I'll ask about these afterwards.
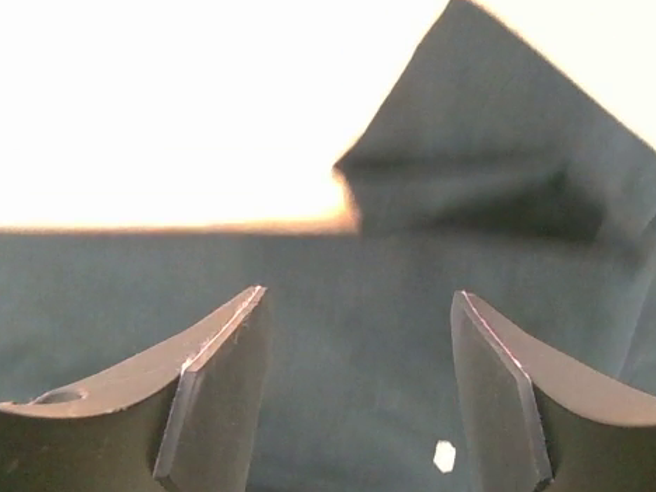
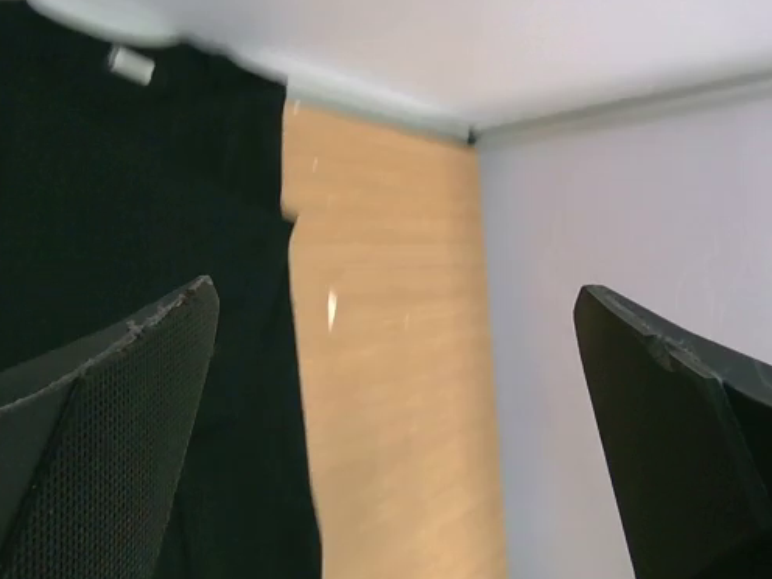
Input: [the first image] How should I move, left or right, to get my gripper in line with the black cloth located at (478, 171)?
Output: For the black cloth located at (478, 171), it's right.
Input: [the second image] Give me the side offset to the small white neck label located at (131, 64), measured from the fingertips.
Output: It comes to 19.0 cm left.
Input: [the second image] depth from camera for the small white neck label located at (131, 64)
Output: It's about 42.1 cm away.
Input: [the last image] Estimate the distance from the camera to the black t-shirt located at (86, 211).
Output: Looks like 38.0 cm.
